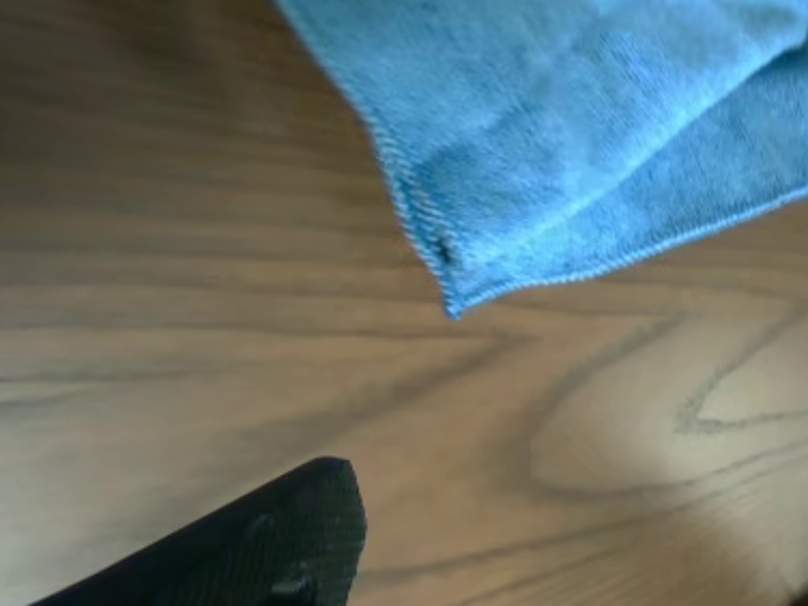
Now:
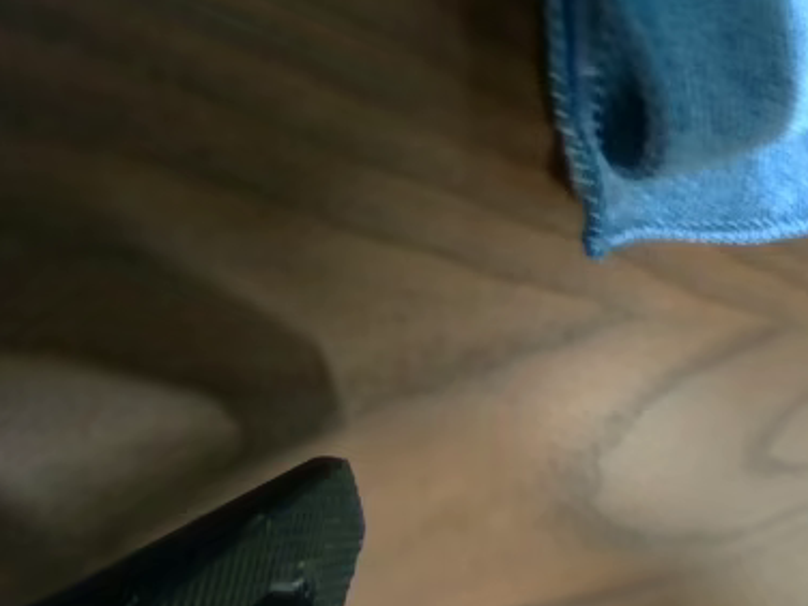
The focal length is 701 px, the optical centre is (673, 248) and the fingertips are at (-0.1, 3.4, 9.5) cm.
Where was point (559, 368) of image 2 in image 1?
[472, 385]
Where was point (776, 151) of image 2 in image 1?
[591, 212]
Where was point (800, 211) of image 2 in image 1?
[623, 248]
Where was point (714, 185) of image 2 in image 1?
[549, 246]
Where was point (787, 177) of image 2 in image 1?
[606, 227]
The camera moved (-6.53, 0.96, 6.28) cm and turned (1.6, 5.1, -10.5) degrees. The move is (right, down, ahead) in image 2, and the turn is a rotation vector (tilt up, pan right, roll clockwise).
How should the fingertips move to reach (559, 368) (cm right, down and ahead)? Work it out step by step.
Same point in image 1: (472, 385)
Lens distortion: small
Corrected for the turn = (472, 385) rotated by (-1.6, -5.1, 10.5) degrees = (377, 364)
Shift in x = 377 − 559 = -182 px
Pixels from centre = 377 − 673 = -296 px
Depth = (focal length × move right − pixels from centre × move ahead) / shift = (701 × (-6.53) − (-296) × 6.28) / (-182) = (-4577.53 − (-1858.88)) / (-182) = -2718.65 / (-182) = 14.9 cm
Right of the camera = (x − centre x) × depth / focal length = (559 − 673) × 14.9 / 701 = -2.4 cm
Down from the camera = (y − centre y) × depth / focal length = (368 − 248) × 14.9 / 701 = 2.6 cm
From the fingertips = (right, down, depth) − fingertips = (-2.4, 2.6, 14.9) − (-0.1, 3.4, 9.5) = (-2.3, -0.8, 5.4) cm
Between the fingers? no
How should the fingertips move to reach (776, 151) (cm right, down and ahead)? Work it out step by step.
Same point in image 1: (591, 212)
Lens distortion: small
Corrected for the turn = (591, 212) rotated by (-1.6, -5.1, 10.5) degrees = (534, 211)
Shift in x = 534 − 776 = -242 px
Pixels from centre = 534 − 673 = -139 px
Depth = (focal length × move right − pixels from centre × move ahead) / shift = (701 × (-6.53) − (-139) × 6.28) / (-242) = (-4577.53 − (-872.92)) / (-242) = -3704.61 / (-242) = 15.3 cm
Right of the camera = (x − centre x) × depth / focal length = (776 − 673) × 15.3 / 701 = 2.2 cm
Down from the camera = (y − centre y) × depth / focal length = (151 − 248) × 15.3 / 701 = -2.1 cm
From the fingertips = (right, down, depth) − fingertips = (2.2, -2.1, 15.3) − (-0.1, 3.4, 9.5) = (2.3, -5.5, 5.8) cm
Between the fingers? no
